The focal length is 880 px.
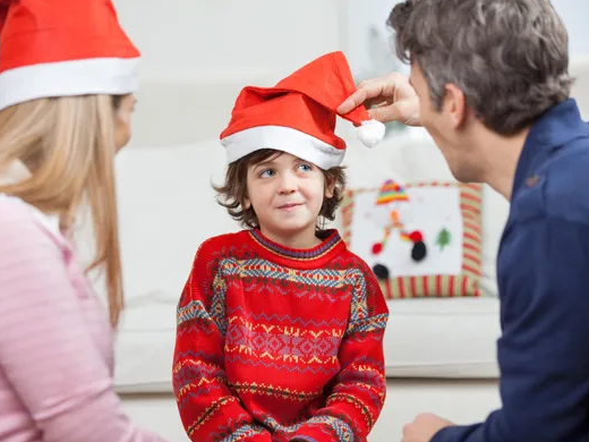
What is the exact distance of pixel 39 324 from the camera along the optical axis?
113 cm

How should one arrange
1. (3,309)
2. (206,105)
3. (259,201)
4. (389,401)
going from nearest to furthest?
(3,309), (259,201), (389,401), (206,105)

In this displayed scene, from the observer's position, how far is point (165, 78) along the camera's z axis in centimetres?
412

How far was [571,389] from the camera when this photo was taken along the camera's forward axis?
4.07 ft

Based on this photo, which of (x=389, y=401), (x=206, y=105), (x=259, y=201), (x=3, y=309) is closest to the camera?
(x=3, y=309)

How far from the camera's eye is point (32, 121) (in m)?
1.33

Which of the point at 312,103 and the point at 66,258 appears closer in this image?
the point at 66,258

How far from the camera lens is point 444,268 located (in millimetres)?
3232

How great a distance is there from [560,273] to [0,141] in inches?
32.3

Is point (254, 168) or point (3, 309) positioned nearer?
point (3, 309)

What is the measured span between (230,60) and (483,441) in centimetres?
334

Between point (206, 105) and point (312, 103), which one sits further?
point (206, 105)

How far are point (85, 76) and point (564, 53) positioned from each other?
0.76 meters

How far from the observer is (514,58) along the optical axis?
139 cm

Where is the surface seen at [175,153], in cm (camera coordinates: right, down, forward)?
(-46, -26, 342)

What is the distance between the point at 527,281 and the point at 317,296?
2.21 feet

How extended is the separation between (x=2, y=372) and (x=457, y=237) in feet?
7.65

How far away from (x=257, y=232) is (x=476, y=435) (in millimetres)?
721

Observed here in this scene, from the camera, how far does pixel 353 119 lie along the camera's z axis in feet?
6.32

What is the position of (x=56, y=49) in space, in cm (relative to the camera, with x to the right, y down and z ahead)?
(-37, -27, 136)

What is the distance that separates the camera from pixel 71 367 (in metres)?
1.15

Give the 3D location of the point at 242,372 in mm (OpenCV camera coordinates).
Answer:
(-105, 308, 1793)

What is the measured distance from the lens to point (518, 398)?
1266 millimetres
